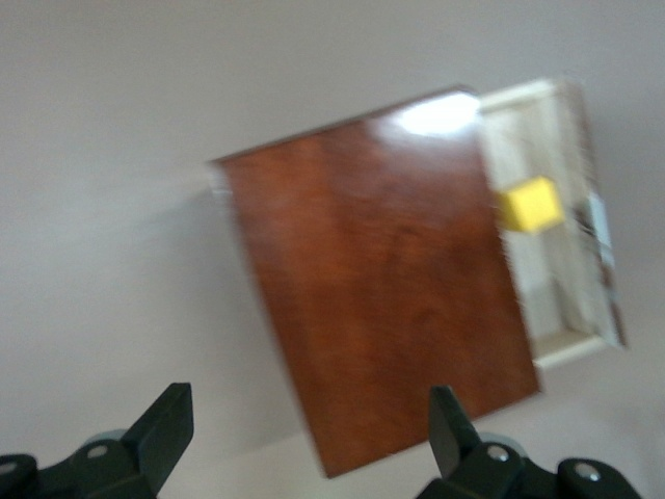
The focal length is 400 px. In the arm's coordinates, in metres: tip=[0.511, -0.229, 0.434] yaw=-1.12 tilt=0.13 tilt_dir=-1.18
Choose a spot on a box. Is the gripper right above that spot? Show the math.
Box: pixel (374, 281)
Where the gripper would land: (294, 296)
Error right in the image ≈ 0.079 m
Error up in the image ≈ 0.012 m
Image right, in the arm's axes = (cos(yaw), sin(yaw)) = (cos(-1.12), sin(-1.12)) = (0.436, -0.900)
Image up, in the arm's axes = (-sin(yaw), cos(yaw)) = (0.900, 0.436)
Move = error right × image right + error up × image up = 0.079 × (0.436, -0.900) + 0.012 × (0.900, 0.436) = (0.045, -0.066) m
New position = tip + move = (0.511, -0.229) + (0.045, -0.066) = (0.556, -0.295) m
Distance to move = √(0.045² + (-0.066)²) = 0.080 m
Lined up (within 0.02 m)? 0.080 ≥ 0.02, so no
